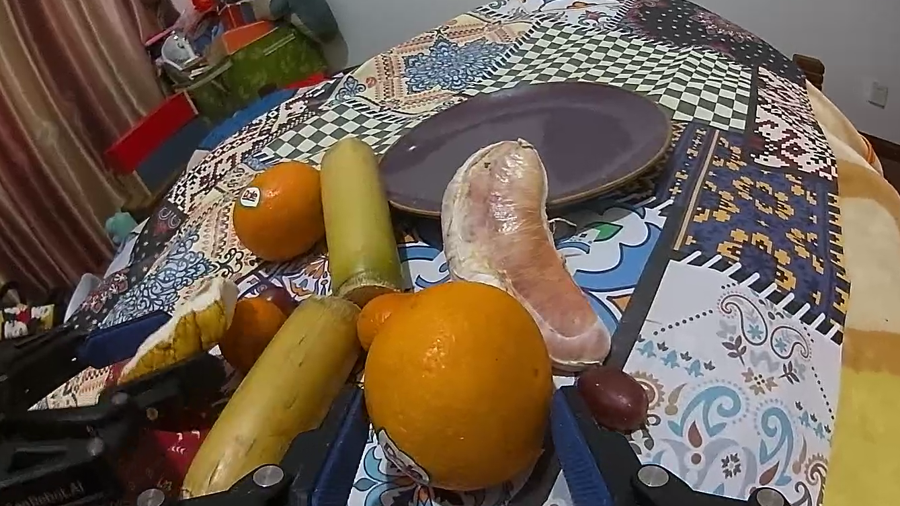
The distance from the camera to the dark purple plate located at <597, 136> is 9.6 in.
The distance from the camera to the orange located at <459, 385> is 3.8 in.
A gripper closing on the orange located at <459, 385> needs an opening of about 2.0 in.
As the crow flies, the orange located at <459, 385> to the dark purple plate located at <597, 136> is 8.4 in.
